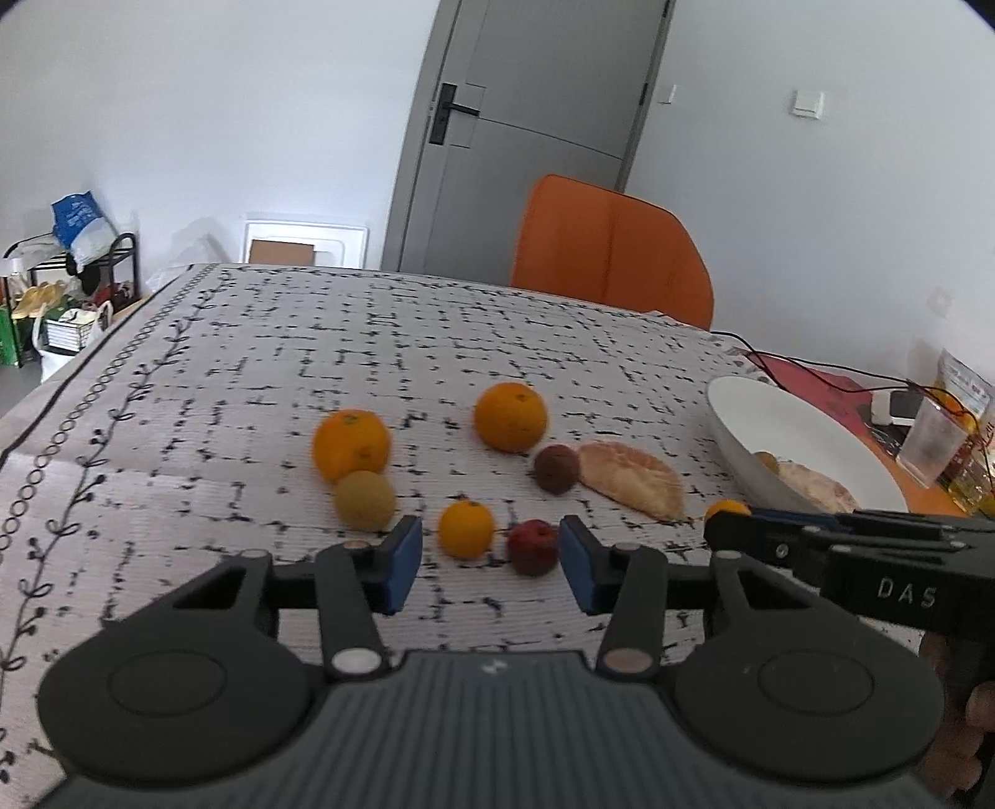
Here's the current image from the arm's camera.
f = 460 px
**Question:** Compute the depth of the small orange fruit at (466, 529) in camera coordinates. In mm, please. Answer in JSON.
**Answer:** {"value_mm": 186}

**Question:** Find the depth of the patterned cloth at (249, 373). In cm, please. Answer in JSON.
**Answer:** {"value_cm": 26}

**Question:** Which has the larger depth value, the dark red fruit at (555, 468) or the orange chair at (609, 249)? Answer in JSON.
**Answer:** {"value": "orange chair"}

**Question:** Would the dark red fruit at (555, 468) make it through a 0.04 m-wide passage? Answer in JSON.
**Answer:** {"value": true}

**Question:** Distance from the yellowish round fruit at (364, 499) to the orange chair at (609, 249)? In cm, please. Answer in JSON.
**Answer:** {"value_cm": 80}

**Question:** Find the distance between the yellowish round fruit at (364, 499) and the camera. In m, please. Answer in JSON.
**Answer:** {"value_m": 0.18}

